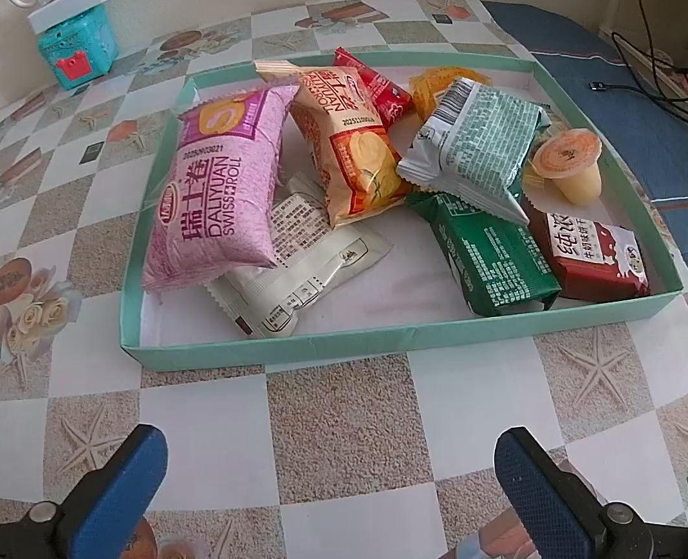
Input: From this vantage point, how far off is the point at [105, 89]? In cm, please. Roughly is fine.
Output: 35
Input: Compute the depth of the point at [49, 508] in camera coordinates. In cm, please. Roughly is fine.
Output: 6
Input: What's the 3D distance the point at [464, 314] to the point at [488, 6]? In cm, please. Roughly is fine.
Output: 48
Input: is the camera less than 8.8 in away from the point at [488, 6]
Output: no
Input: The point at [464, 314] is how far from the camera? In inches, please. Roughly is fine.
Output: 7
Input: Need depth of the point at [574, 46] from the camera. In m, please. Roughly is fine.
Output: 0.37
